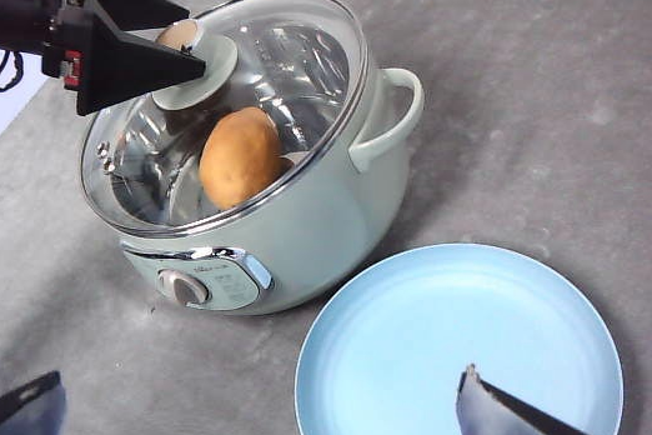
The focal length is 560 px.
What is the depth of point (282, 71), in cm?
46.9
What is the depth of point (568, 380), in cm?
34.8
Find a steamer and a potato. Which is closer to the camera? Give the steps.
Steamer: pixel (266, 256), depth ≈ 38.8 cm
Potato: pixel (240, 156), depth ≈ 43.5 cm
Comparison: 38.8 < 43.5
Closer to the camera: steamer
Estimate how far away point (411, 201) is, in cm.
47.3
